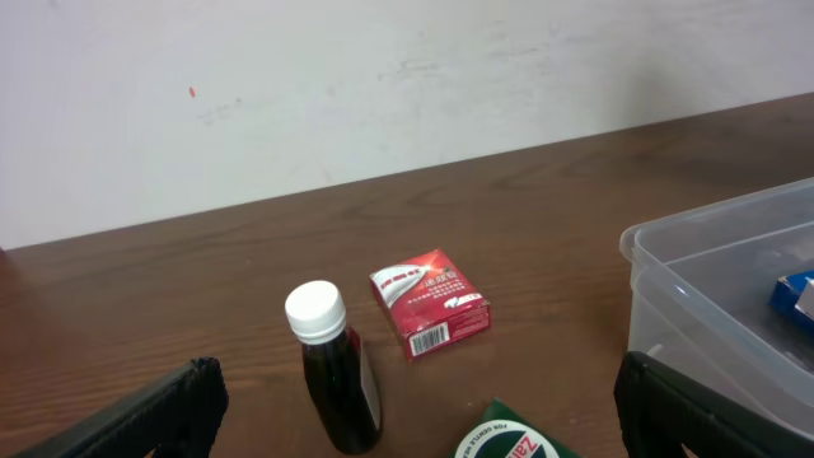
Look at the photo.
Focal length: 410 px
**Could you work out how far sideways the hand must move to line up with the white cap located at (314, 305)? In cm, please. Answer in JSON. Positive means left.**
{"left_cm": 5.0}

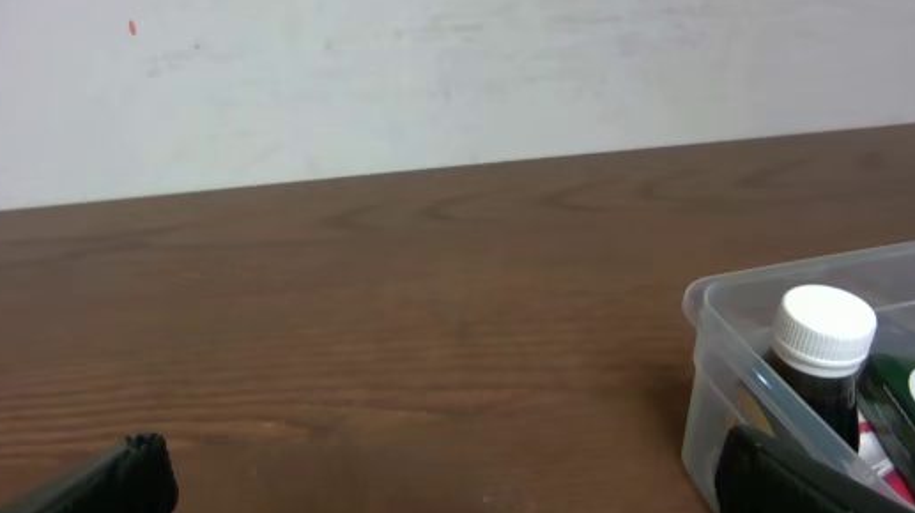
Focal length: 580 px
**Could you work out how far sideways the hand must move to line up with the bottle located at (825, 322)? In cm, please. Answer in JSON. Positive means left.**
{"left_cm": -13.9}

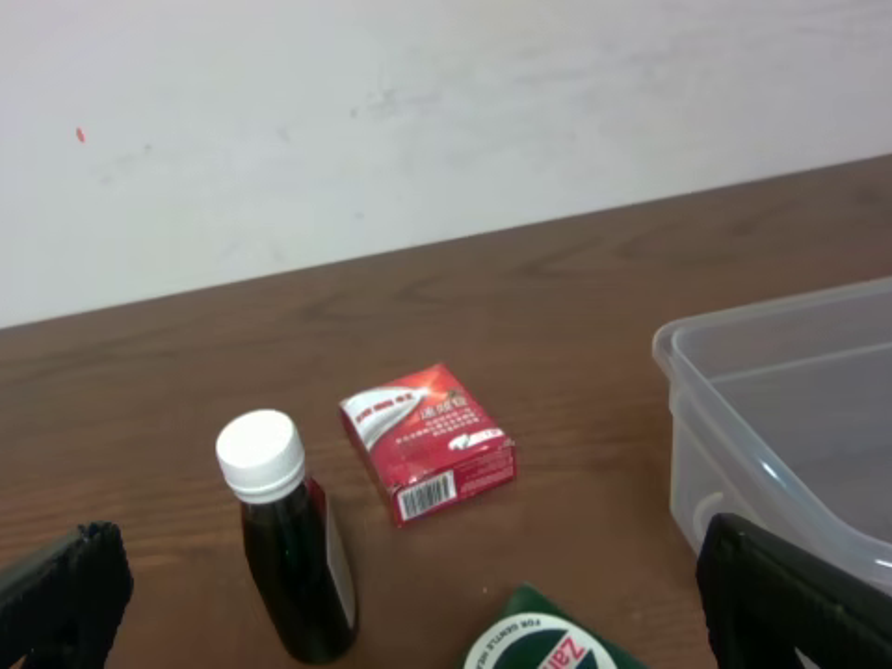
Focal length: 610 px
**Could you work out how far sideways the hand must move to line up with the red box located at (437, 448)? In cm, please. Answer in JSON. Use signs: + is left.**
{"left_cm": -2.1}

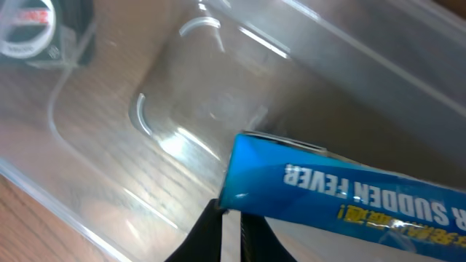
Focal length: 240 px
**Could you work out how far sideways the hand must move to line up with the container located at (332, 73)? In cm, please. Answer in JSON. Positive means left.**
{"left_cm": -7.3}

